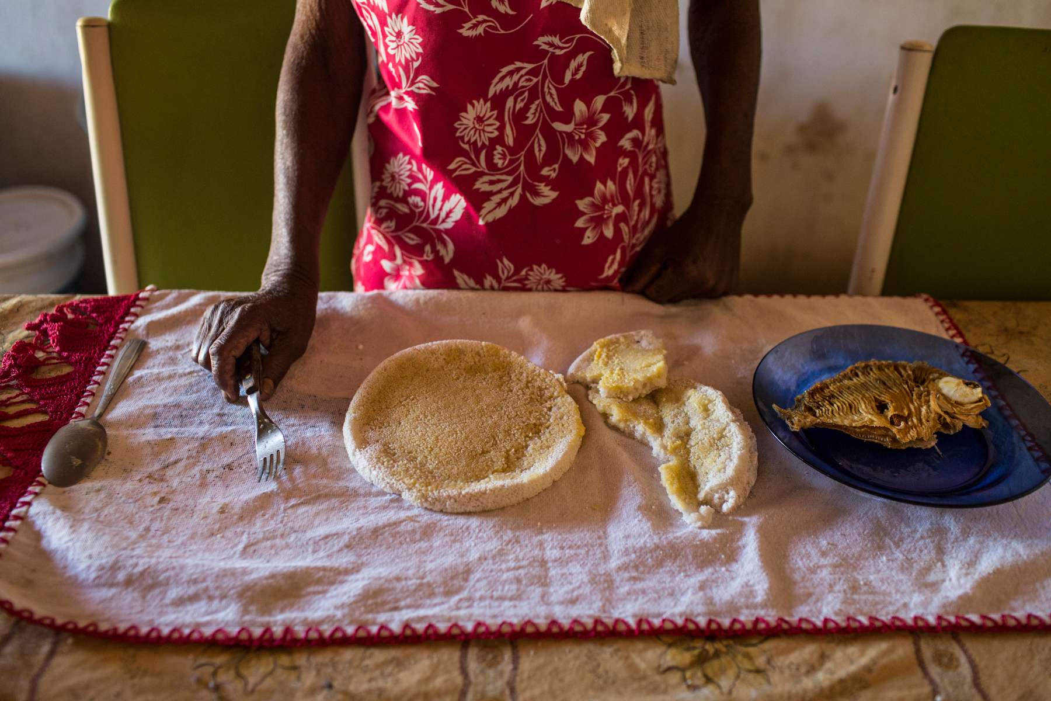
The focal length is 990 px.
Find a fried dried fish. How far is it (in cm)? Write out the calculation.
Location: (889, 405)
Endpoints: (773, 407), (988, 402)
Apparent span = √((988 − 773)² + (407 − 402)²) = 215 px
Actual span ≈ 18.4 cm
Distance = focal length × actual span / apparent span = 990 × 18.4 / 215 = 84.7 cm
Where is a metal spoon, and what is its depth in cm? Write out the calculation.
Location: (86, 431)
Endpoints: (54, 485), (139, 340)
Apparent span = √((139 − 54)² + (485 − 340)²) = 168 px
Actual span ≈ 14.1 cm
Distance = focal length × actual span / apparent span = 990 × 14.1 / 168 = 83.1 cm
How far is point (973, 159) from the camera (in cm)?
122.4
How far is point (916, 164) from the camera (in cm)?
123.4
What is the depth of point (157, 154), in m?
1.26
